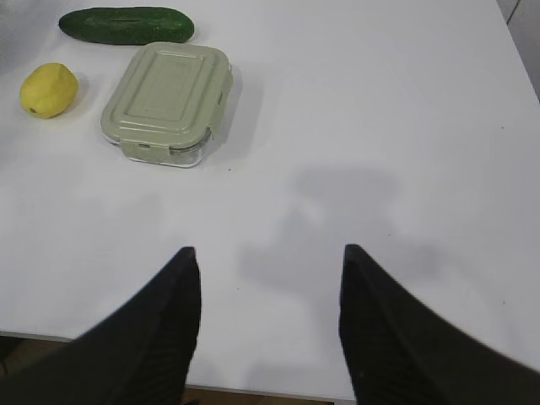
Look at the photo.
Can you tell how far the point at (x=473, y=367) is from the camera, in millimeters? 65 mm
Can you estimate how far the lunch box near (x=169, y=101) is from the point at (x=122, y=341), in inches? 13.9 in
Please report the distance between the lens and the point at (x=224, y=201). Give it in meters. 0.403 m
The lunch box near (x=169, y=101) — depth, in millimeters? 401 mm
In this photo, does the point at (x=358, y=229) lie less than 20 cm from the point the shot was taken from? No
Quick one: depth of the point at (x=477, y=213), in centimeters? 39.5 cm
